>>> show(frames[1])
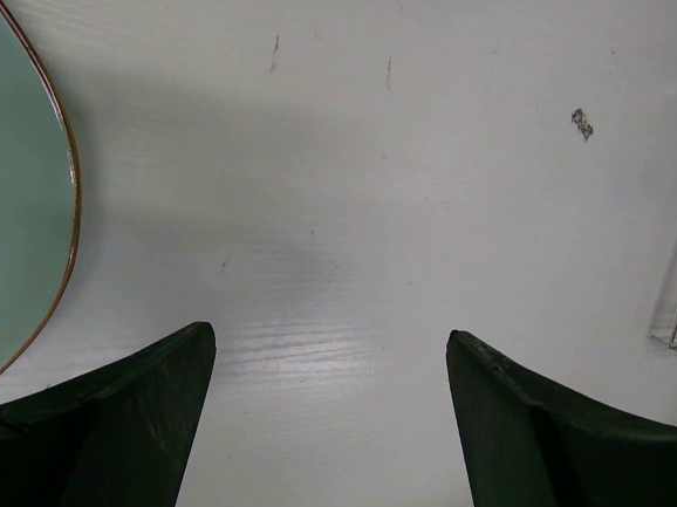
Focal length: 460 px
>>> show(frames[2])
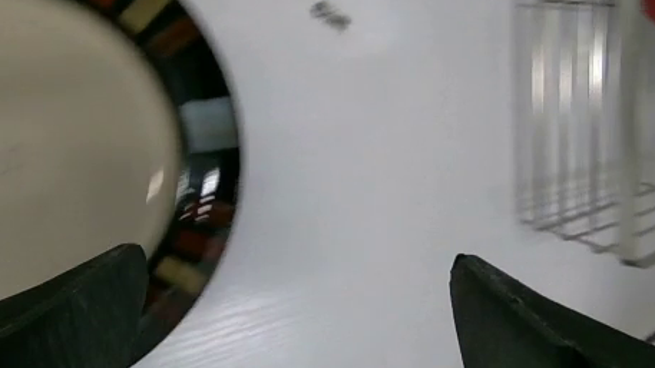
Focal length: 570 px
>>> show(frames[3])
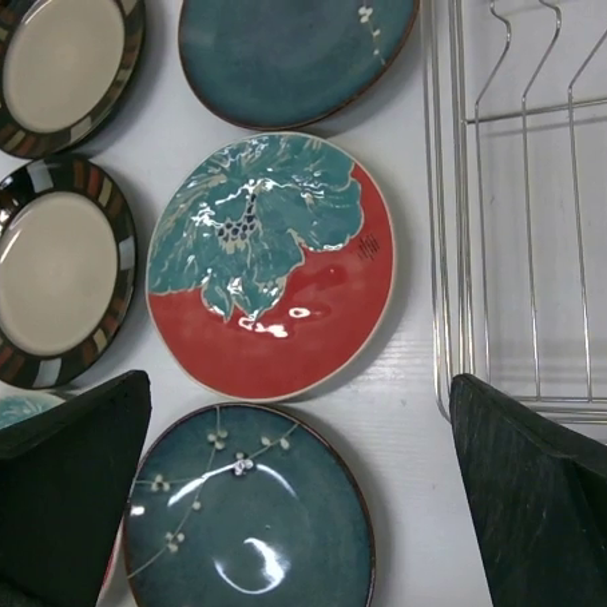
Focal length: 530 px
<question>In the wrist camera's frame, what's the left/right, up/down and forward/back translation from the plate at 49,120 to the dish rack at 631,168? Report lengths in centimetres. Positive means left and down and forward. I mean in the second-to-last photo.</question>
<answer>-35.2, +1.4, +14.8</answer>
